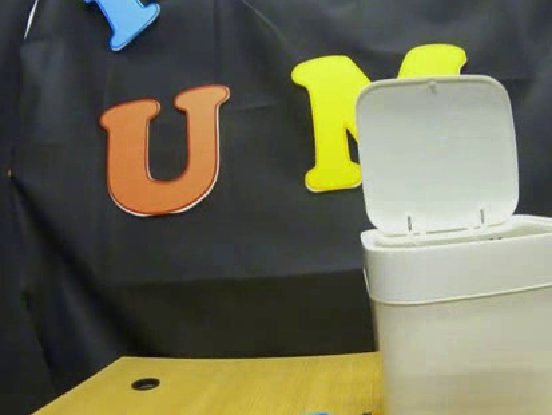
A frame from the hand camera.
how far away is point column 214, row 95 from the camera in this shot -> approx. 85 centimeters
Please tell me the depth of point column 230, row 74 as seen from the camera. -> approx. 85 centimeters
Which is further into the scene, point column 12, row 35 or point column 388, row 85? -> point column 12, row 35
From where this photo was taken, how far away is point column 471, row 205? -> approx. 44 centimeters
